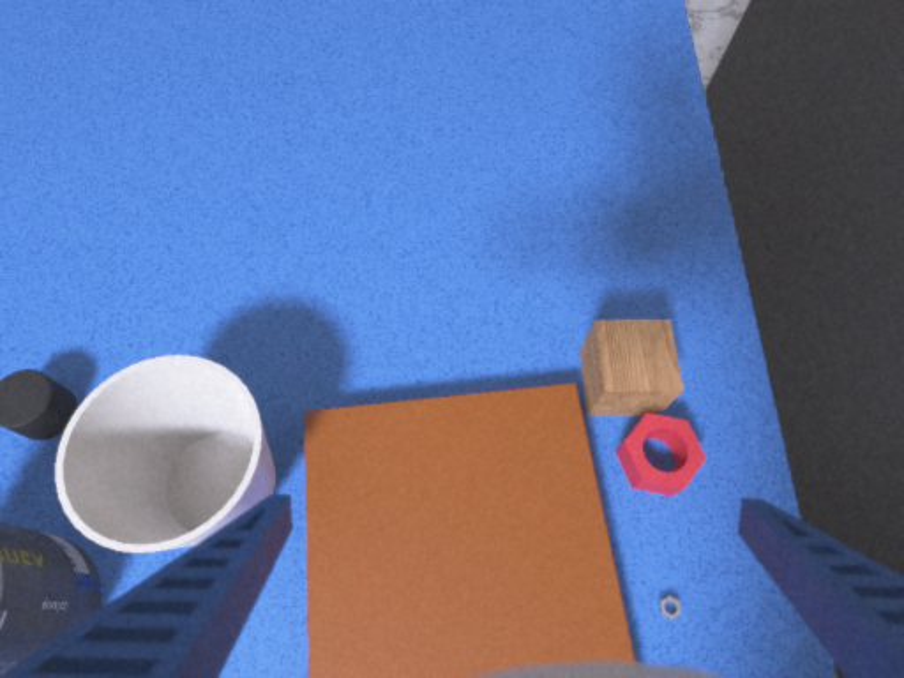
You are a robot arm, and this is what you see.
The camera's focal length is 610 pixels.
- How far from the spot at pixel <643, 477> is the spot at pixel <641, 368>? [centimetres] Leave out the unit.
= 5.8
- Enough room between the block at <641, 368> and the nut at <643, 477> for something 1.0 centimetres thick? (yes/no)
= No
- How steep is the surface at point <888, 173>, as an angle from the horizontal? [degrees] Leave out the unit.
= 90
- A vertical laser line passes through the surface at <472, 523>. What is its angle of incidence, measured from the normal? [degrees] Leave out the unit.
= 0
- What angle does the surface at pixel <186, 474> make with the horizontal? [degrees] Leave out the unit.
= 0
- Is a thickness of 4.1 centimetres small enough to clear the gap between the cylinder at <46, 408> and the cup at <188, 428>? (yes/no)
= Yes
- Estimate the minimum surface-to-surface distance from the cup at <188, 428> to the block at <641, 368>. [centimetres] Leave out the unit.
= 17.3
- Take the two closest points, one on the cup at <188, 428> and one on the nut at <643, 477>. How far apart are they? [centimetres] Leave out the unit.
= 18.8
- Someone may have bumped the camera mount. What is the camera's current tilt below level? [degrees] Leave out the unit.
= 65
